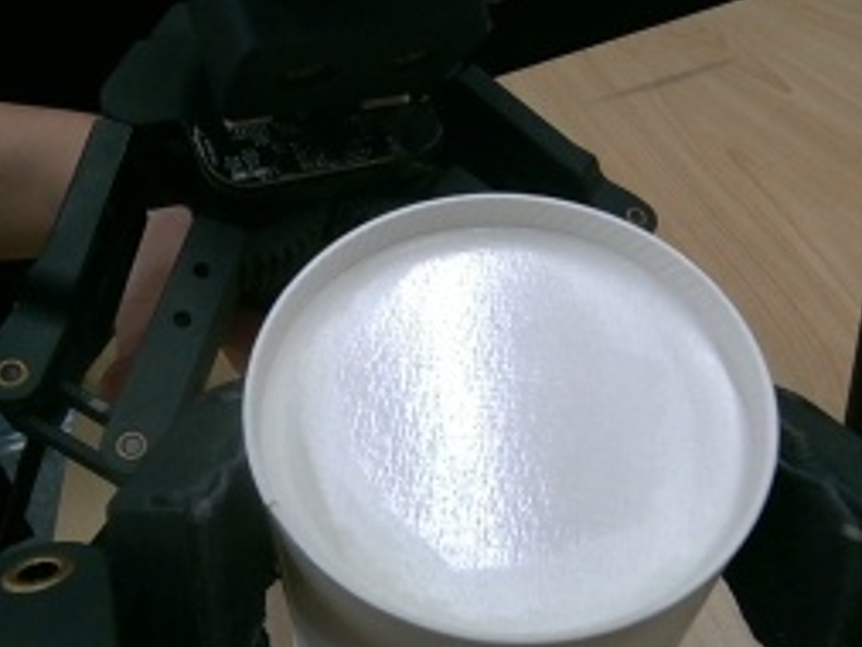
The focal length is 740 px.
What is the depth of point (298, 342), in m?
0.09
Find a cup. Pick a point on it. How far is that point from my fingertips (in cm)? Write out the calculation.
Where the fingertips would meet: at (489, 430), depth ≈ 11.2 cm
Cup: at (502, 492), depth ≈ 7.6 cm
Forward = object depth − fingertip depth = 7.6 − 11.2 = -3.6 cm
Right of the fingertips ≈ -0.1 cm
Down from the fingertips ≈ 0.4 cm
Distance = √(forward² + right² + down²) = √((-3.6)² + (-0.1)² + 0.4²) = 3.6 cm
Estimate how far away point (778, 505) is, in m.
0.08
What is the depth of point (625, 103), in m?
0.43
